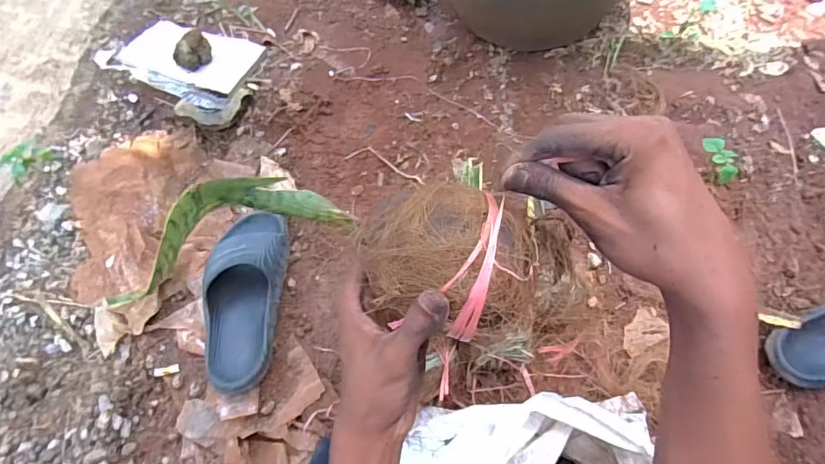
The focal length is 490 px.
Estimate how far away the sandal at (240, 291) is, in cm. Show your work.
Opposite edges: (260, 211), (225, 394)
Physical span ≈ 27.4 cm
Span in pixels = √((260 − 225)² + (394 − 211)²) = 186 px
Depth = focal length × physical span ÷ span in pixels = 490 × 27.4 ÷ 186 = 72.2 cm
